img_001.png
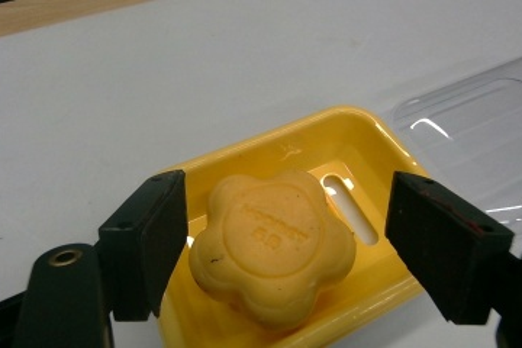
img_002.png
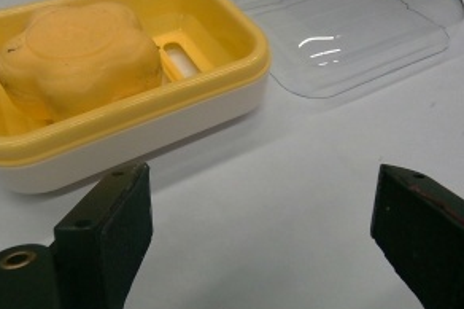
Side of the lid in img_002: right.
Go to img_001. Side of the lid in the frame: right.
